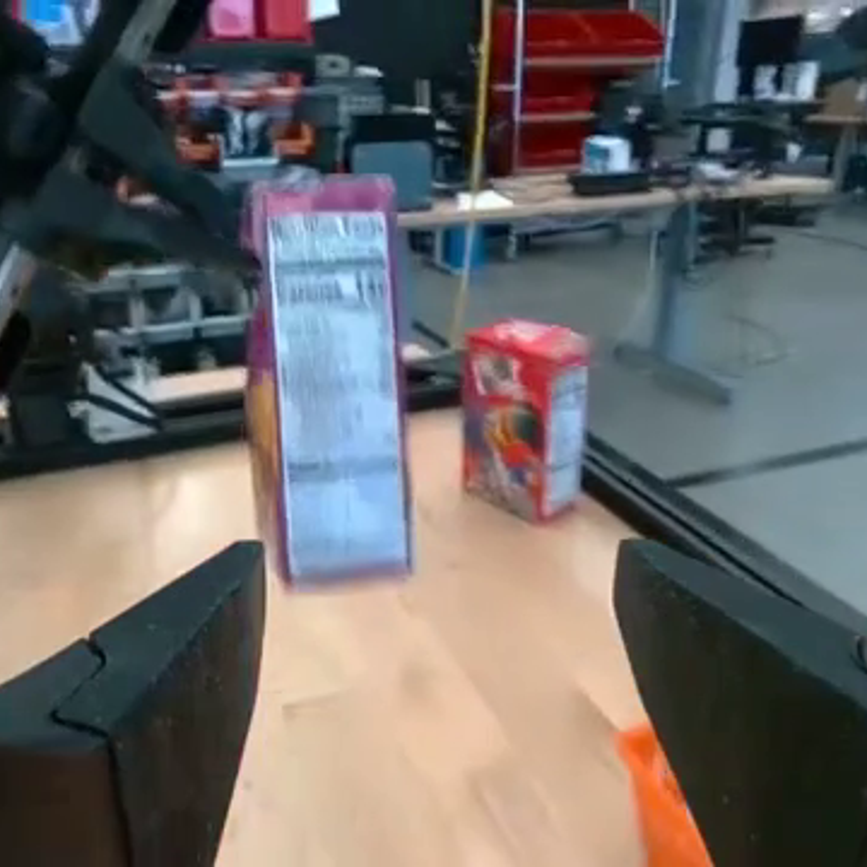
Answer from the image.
(1) How much length does the red carton near (528, 357) have in inches?
Solution: Approx. 5.1 in
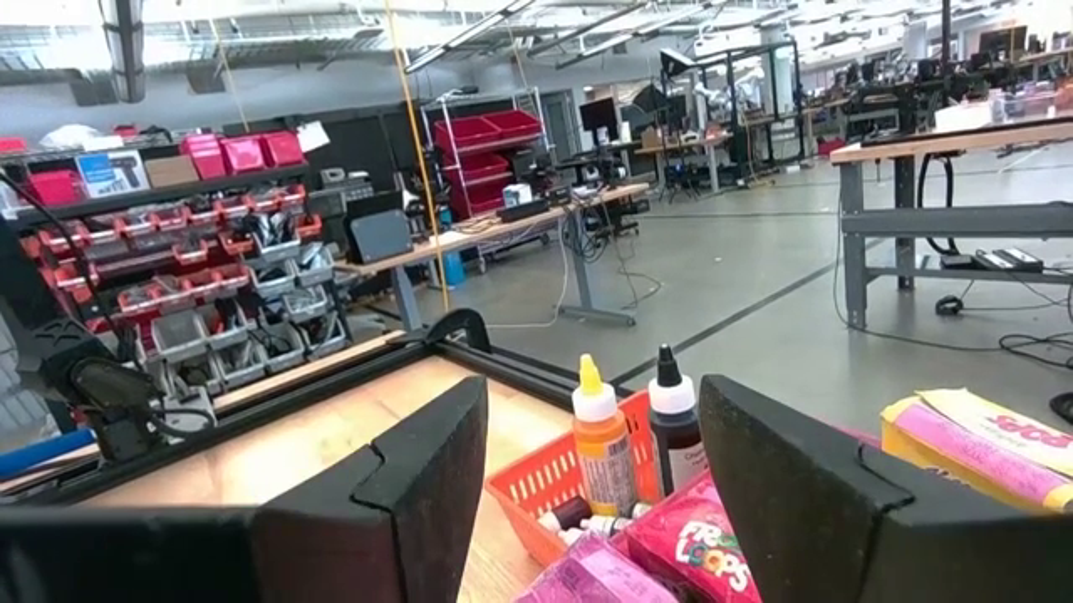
(2) How much length does the bottle near (601, 434) have in inches?
Solution: Approx. 4.2 in
